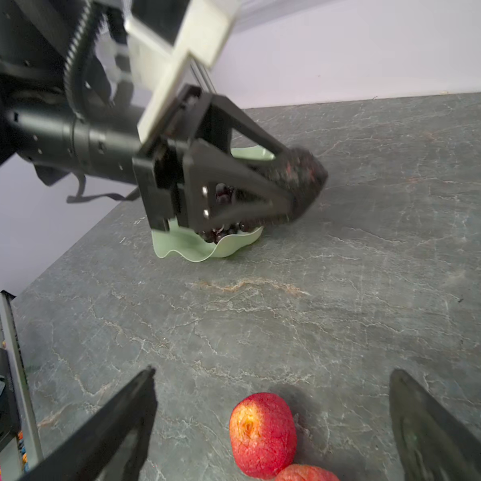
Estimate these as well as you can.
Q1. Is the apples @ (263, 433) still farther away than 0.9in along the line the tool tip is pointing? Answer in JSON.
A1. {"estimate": true}

